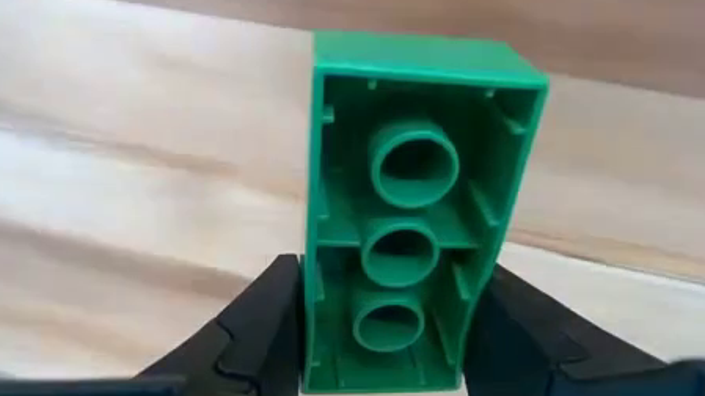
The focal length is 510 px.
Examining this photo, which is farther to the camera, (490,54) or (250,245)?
(250,245)

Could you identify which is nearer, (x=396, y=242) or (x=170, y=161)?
(x=396, y=242)

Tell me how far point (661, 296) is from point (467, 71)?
0.403ft

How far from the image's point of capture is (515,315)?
0.076 metres

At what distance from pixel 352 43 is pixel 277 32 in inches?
2.33

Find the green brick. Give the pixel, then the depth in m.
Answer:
[420,209], 0.086 m

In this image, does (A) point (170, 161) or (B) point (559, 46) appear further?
(A) point (170, 161)

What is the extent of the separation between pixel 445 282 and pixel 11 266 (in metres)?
0.176

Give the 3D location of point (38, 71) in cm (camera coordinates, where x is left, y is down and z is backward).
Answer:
(9.4, -3.8, -14.6)

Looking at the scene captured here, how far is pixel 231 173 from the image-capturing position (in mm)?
155

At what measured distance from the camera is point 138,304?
0.190m

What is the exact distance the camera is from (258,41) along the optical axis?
0.133 meters

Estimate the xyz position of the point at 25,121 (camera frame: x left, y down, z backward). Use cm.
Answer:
(10.4, -2.4, -15.6)

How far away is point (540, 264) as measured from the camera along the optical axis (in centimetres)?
15.5

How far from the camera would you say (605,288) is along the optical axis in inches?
6.15

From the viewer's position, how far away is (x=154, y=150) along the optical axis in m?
0.154

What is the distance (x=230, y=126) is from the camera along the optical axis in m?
0.147

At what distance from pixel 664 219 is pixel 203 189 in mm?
134
